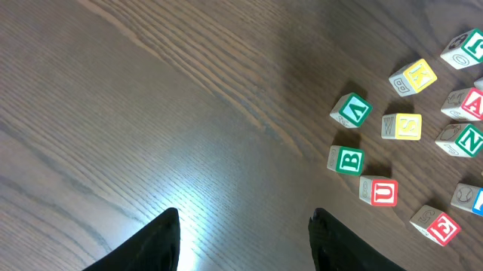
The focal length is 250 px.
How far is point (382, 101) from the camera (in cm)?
31.1
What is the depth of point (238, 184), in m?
0.313
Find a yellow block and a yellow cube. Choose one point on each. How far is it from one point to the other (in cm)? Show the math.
Yellow block: pixel (419, 75), depth ~ 28.1 cm
Yellow cube: pixel (401, 124), depth ~ 28.1 cm
Gap across the image ~ 6.1 cm
Depth gap = 28.1 - 28.1 = 0.0 cm
Straight-line distance = sqrt(gap across the image**2 + depth gap**2) = sqrt(6.1**2 + 0.0**2) = 6.1 cm
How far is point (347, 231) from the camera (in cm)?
7.4
